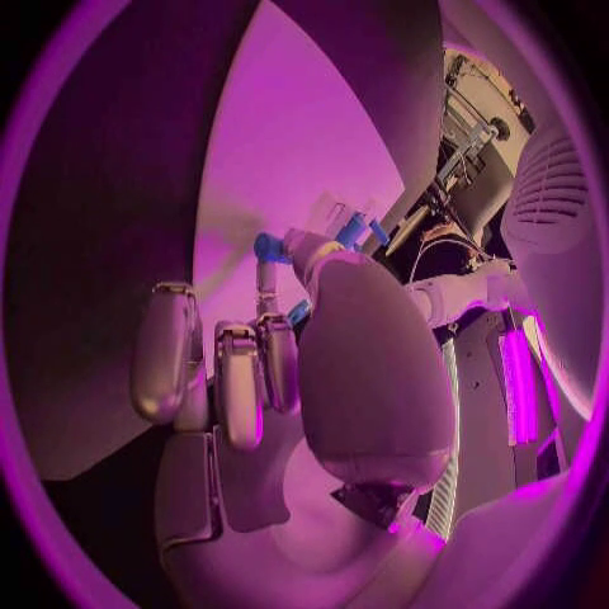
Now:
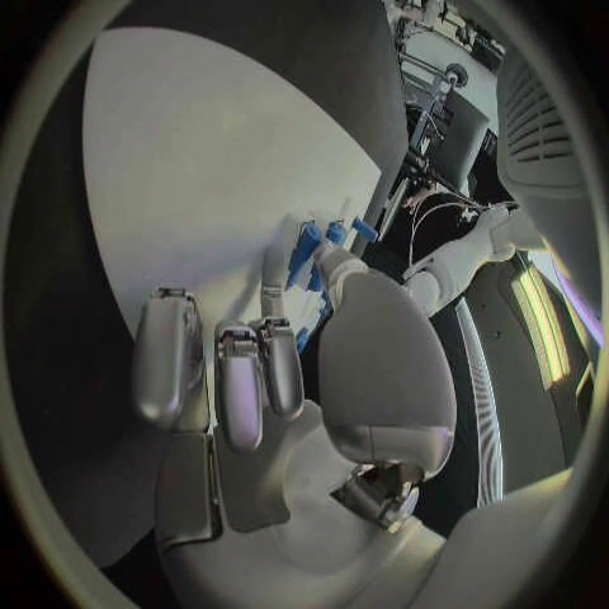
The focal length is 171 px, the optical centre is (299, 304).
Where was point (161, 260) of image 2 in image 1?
[241, 179]
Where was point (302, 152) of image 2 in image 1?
[351, 149]
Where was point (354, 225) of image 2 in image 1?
[371, 224]
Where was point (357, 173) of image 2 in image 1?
[384, 181]
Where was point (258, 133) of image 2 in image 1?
[329, 124]
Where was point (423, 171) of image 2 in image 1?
[442, 205]
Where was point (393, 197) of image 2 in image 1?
[410, 218]
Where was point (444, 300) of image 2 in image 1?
[434, 322]
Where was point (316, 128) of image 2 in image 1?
[365, 136]
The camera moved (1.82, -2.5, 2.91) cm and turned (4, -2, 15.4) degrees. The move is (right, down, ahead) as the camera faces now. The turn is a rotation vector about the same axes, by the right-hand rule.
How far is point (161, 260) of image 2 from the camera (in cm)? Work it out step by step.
In image 1: (241, 179)
Lens distortion: too large to triangulate
Depth by eye: about 6.0 cm
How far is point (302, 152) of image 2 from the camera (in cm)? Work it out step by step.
In image 1: (351, 149)
Lens distortion: too large to triangulate
Depth by eye: about 9.8 cm
